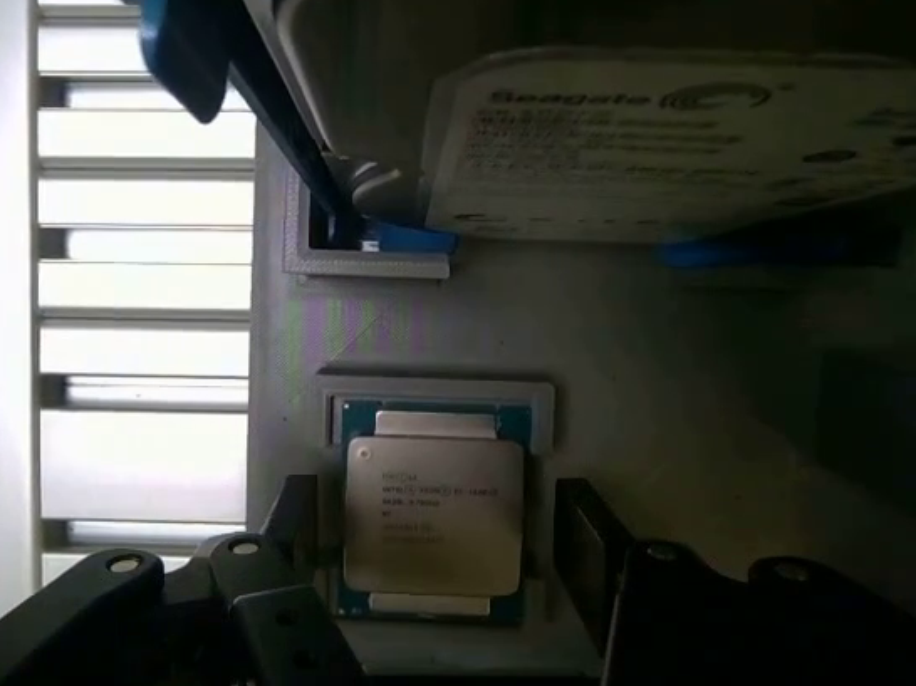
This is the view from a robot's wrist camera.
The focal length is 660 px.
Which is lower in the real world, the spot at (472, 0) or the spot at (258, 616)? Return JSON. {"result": "spot at (258, 616)"}
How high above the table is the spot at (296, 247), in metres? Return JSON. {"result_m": 0.043}
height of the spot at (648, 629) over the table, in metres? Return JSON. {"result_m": 0.082}
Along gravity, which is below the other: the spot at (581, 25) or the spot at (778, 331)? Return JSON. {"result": "spot at (778, 331)"}
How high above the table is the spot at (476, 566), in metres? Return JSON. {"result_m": 0.017}
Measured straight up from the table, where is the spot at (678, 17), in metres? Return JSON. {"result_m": 0.128}
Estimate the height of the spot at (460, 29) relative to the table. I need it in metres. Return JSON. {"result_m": 0.126}
